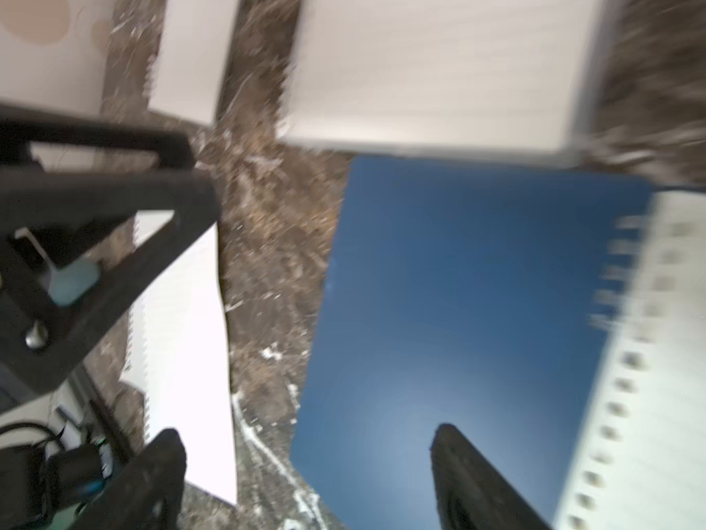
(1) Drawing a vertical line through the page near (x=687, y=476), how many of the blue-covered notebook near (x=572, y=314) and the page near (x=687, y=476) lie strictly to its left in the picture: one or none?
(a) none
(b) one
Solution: (b)
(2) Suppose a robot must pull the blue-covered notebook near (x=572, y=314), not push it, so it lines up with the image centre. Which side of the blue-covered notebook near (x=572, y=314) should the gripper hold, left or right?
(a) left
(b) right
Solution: (a)
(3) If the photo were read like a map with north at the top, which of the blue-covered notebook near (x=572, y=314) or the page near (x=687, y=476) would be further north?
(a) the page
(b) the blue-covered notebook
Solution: (b)
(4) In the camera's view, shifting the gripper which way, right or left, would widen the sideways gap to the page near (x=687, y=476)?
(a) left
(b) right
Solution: (a)
